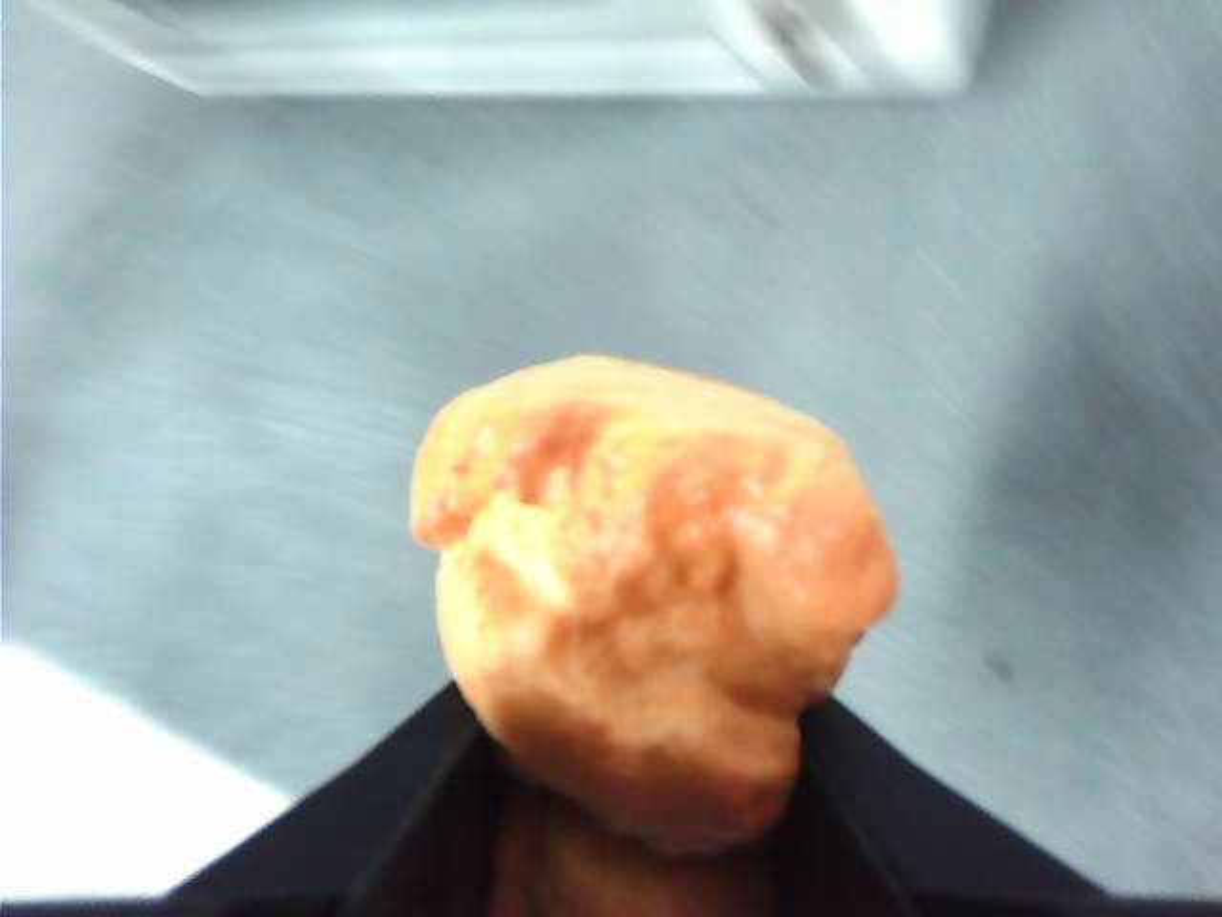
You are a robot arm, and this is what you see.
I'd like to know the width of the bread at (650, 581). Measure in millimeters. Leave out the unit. 49
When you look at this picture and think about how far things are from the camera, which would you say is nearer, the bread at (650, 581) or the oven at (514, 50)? bread
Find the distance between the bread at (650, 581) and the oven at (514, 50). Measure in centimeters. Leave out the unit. 28.4
